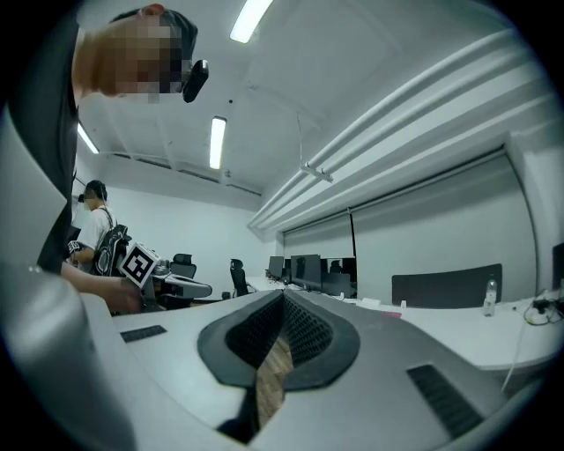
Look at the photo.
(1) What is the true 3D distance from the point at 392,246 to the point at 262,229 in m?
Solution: 3.18 meters
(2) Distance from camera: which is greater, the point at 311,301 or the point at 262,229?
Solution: the point at 262,229
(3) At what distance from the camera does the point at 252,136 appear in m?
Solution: 2.18 meters
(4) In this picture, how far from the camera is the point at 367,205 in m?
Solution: 1.37 meters
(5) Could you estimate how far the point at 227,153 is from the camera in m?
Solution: 2.60 meters
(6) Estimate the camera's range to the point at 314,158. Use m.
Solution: 1.16 meters
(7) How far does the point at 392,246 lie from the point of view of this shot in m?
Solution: 1.08 meters
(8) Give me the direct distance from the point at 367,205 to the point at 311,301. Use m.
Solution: 1.60 meters
